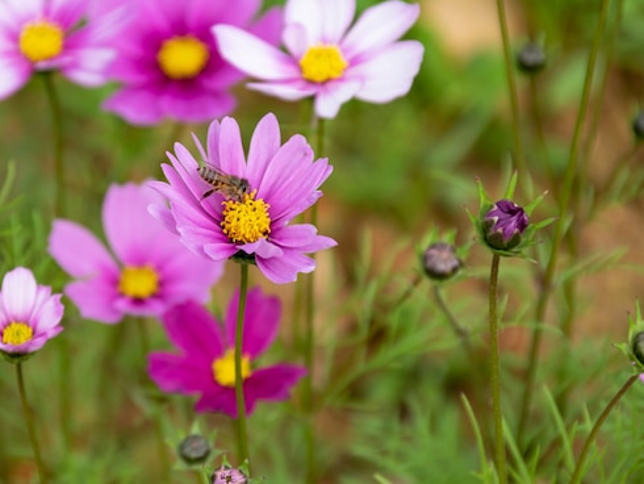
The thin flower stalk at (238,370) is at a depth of 41.3cm.
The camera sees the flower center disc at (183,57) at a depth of 53.6cm.
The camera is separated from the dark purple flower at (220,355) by 48.3cm.
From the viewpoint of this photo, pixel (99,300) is 47.9cm away.
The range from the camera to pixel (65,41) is 52.0cm.
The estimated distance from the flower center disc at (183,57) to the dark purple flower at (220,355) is 11.1cm.
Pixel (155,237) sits 51.1cm from the camera.
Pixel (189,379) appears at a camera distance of 46.8cm.
